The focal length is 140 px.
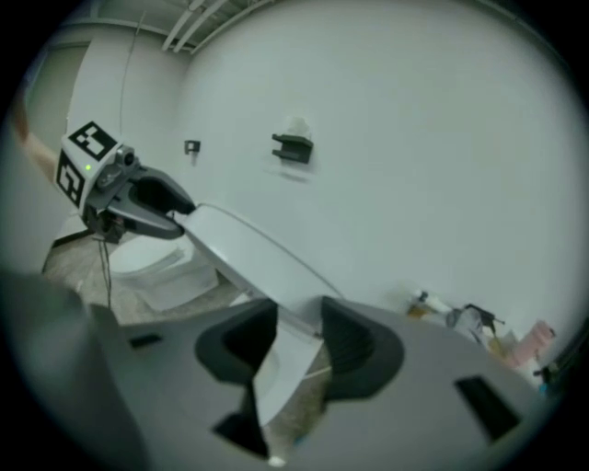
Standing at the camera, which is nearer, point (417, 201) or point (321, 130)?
point (417, 201)

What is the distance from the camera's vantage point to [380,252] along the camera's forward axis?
541 millimetres

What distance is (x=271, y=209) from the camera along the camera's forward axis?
0.769m

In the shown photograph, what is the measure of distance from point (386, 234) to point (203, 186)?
1.421 meters

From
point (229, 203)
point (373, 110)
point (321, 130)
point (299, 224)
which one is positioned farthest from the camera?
point (229, 203)

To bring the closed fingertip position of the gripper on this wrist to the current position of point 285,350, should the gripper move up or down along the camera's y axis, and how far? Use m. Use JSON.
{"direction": "down", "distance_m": 0.346}

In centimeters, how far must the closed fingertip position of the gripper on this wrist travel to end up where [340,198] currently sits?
53.7

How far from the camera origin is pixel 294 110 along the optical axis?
0.550 m

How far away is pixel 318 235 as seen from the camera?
0.667 m

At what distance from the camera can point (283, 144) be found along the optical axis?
622 millimetres

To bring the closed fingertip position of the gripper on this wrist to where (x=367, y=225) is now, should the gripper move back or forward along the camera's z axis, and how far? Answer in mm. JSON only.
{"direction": "forward", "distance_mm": 436}

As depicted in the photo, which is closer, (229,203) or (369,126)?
(369,126)

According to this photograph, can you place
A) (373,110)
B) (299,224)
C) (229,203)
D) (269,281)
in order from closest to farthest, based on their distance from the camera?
(269,281) < (373,110) < (299,224) < (229,203)

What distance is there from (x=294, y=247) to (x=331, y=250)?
208 millimetres

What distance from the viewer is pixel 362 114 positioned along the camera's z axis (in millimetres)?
426

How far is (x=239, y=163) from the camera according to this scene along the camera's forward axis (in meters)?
0.804

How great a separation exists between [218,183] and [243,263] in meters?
1.102

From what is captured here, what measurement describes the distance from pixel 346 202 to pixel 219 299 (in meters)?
1.114

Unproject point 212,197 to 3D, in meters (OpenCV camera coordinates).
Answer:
(-0.732, -0.287, 1.059)

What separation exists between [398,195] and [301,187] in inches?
16.69

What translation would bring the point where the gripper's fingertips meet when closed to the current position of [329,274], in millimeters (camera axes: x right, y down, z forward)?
(176, 176, 586)

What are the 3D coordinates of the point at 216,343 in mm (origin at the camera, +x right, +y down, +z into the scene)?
(-35, 49, 45)

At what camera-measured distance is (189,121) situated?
3.422 feet

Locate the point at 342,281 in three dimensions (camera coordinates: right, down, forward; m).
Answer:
(0.232, 0.258, 0.666)

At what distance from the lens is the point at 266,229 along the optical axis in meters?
0.827

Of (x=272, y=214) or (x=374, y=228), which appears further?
(x=272, y=214)

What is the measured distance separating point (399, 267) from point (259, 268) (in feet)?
2.086
